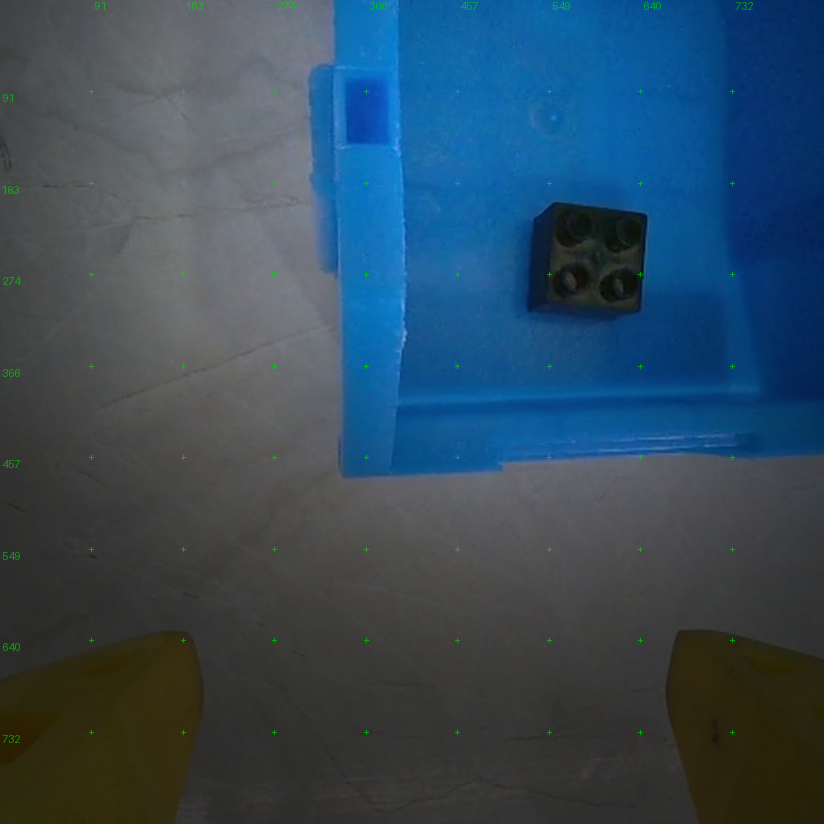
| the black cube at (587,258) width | 1.4 in |
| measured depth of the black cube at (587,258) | 8.3 in |
